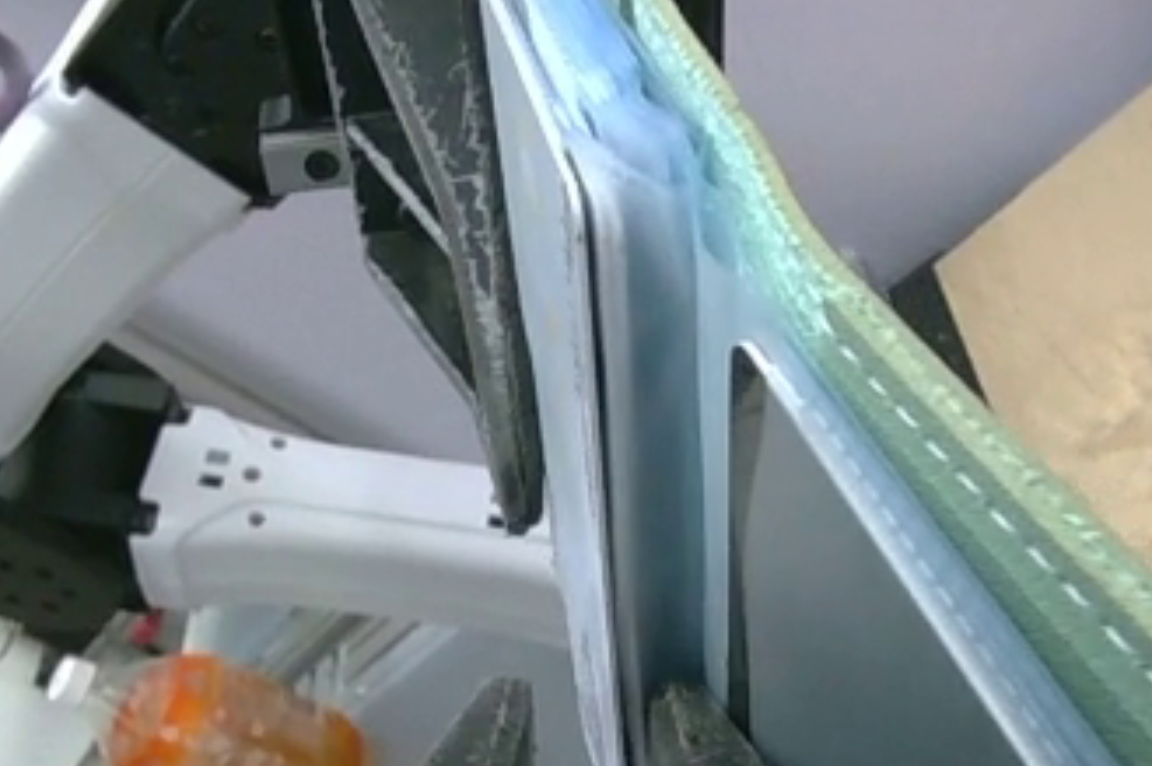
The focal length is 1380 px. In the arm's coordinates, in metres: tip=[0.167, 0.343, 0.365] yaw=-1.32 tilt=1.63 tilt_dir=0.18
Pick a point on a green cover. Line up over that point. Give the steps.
Green cover: at (1101, 638)
Where the gripper would land: below the image
Gap right in the image ≈ 0.060 m
Gap up in the image ≈ -0.036 m, ignoring height (the point only appears above the landing spot because of the viewpoint)
Image right, in the arm's axes = (cos(yaw), sin(yaw)) = (cos(-1.32), sin(-1.32)) = (0.248, -0.969)
Image up, in the arm's axes = (-sin(yaw), cos(yaw)) = (0.969, 0.248)
Move = gap right * image right + gap up * image up = 0.060 * (0.248, -0.969) + (-0.036) * (0.969, 0.248) = (-0.020, -0.067) m
Target = tip + move = (0.167, 0.343) + (-0.020, -0.067) = (0.147, 0.276) m
Length of the move = sqrt((-0.020)^2 + (-0.067)^2) = 0.070 m
Already lined up (within 0.02 m)? 0.070 >= 0.02, so no
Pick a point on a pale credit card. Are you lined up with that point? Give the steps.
Pale credit card: at (583, 393)
Where the gripper would land: below the image
Gap right in the image ≈ 0.024 m
Gap up in the image ≈ 0.012 m
Image right, in the arm's axes = (cos(yaw), sin(yaw)) = (cos(-1.32), sin(-1.32)) = (0.248, -0.969)
Image up, in the arm's axes = (-sin(yaw), cos(yaw)) = (0.969, 0.248)
Move = gap right * image right + gap up * image up = 0.024 * (0.248, -0.969) + 0.012 * (0.969, 0.248) = (0.018, -0.020) m
Target = tip + move = (0.167, 0.343) + (0.018, -0.020) = (0.185, 0.323) m
Length of the move = sqrt(0.018^2 + (-0.020)^2) = 0.027 m
Lined up (within 0.02 m)? 0.027 >= 0.02, so no
